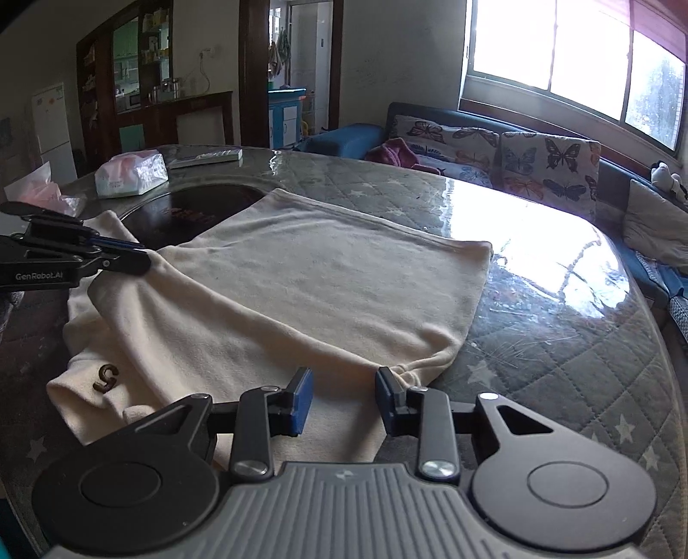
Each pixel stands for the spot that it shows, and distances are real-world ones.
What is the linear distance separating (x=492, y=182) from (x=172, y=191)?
5.336 feet

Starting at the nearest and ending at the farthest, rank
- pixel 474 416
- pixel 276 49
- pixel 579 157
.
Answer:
pixel 474 416, pixel 579 157, pixel 276 49

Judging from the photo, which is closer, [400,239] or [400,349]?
[400,349]

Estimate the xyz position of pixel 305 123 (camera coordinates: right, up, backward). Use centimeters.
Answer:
(-51.6, 229.8, -376.1)

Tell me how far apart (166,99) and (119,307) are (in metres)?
2.83

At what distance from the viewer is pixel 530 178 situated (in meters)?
1.46

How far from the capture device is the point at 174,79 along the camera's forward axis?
2.00 metres

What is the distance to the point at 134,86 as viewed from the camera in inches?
129.99

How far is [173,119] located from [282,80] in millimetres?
1793

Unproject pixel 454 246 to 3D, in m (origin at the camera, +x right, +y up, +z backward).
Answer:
(0.114, 0.053, -0.316)

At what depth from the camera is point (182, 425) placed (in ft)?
0.22

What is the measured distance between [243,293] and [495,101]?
2.62 metres

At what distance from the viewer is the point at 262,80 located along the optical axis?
2.14 metres

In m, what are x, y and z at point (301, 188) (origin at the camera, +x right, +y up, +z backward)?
(-0.066, 0.165, -0.459)

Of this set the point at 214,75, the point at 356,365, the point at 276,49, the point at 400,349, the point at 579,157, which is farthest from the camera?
the point at 276,49

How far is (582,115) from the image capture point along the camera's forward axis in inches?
66.27

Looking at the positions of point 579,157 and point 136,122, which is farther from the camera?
point 136,122

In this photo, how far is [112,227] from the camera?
35.8 cm

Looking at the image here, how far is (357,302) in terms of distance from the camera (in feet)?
0.80

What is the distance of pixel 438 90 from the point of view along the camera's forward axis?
1624mm

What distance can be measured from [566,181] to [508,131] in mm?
446

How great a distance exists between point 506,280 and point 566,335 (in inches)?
3.34

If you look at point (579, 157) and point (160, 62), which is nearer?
point (579, 157)
